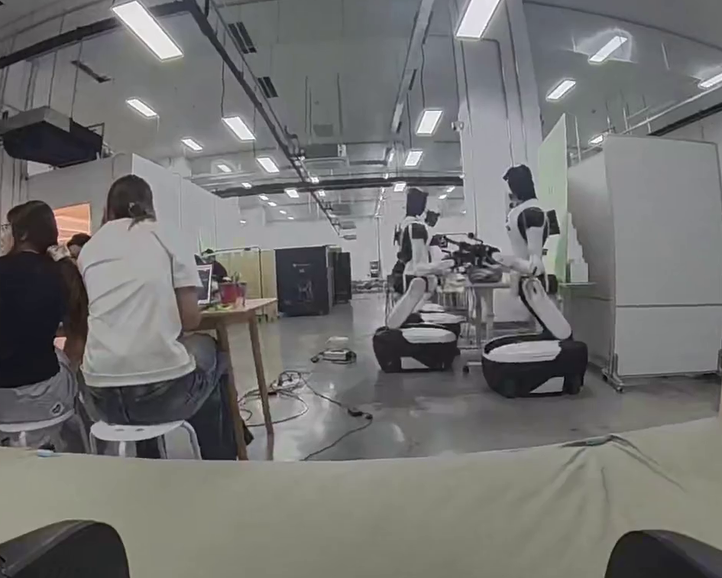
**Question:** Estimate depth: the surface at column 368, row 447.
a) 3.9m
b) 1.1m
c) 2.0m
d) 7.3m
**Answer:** c

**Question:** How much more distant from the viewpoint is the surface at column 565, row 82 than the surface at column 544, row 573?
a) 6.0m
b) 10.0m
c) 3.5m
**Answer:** a

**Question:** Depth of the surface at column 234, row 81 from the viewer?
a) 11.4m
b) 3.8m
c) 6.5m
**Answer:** c

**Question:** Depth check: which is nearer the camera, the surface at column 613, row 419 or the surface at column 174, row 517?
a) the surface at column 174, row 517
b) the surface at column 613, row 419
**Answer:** a

